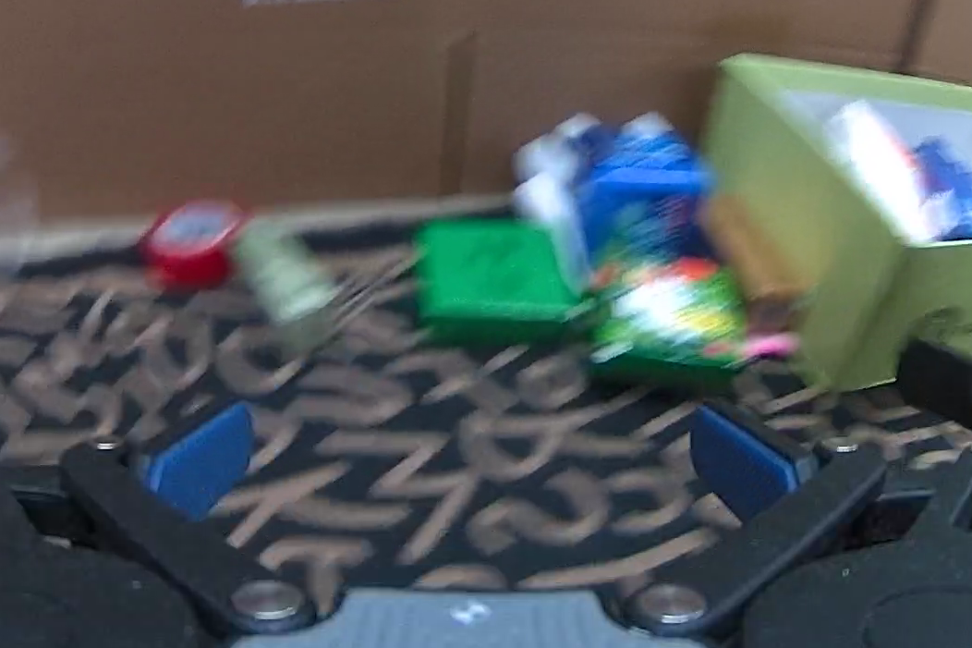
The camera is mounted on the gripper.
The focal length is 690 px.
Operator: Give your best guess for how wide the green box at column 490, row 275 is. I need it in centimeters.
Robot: About 6.3 centimeters, judging by the image.
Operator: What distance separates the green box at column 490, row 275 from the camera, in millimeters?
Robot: That's 294 millimeters.
